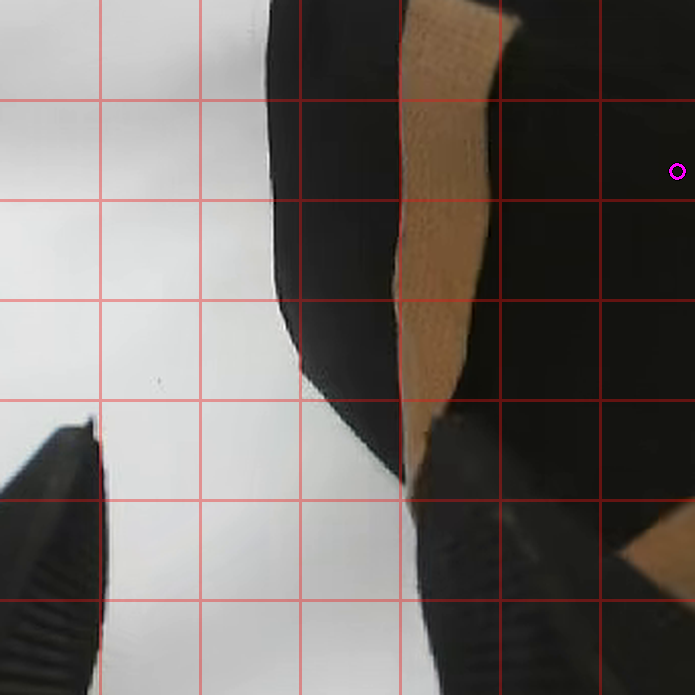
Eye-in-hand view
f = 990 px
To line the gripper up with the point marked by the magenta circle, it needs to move 92mm right.
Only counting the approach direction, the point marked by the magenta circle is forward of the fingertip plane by 107mm.
